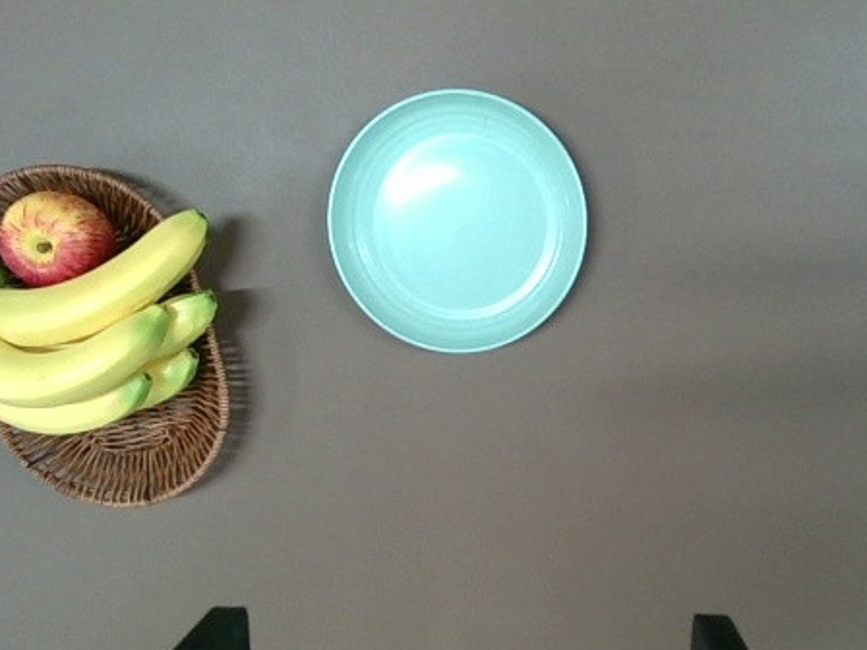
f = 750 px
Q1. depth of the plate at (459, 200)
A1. 58.9 centimetres.

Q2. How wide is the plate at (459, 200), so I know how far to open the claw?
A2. 19.7 centimetres.

